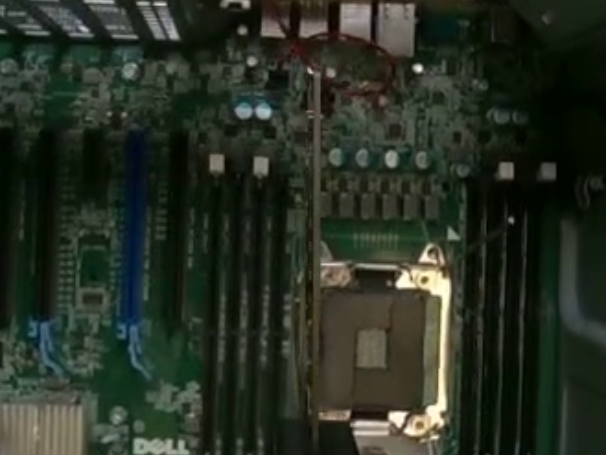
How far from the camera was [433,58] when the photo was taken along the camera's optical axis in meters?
0.357

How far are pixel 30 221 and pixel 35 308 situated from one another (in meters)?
0.041

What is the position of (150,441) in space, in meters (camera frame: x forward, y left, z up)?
(0.353, 0.074, -0.103)

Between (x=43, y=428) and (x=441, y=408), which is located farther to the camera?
(x=441, y=408)

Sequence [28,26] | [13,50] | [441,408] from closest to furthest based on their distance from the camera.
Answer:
[28,26] < [13,50] < [441,408]

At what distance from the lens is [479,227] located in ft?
1.186

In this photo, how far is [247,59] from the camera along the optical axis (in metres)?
0.337

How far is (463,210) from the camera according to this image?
0.362 meters

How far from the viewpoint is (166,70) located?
345mm

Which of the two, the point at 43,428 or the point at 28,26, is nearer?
the point at 28,26

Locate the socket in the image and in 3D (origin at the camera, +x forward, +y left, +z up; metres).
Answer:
(374, 345), at (0.360, -0.034, -0.057)

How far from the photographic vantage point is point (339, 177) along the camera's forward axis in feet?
1.164

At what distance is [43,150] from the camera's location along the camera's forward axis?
1.111ft

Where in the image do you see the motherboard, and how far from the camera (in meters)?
(225, 89), 0.348 meters

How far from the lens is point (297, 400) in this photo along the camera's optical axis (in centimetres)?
35.8

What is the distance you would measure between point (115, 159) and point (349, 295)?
0.131m

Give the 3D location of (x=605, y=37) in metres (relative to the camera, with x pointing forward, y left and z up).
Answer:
(0.275, -0.114, 0.072)

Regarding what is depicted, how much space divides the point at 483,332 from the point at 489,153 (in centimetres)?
8.7

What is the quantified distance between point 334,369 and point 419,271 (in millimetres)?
63

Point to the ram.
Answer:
(315,234)
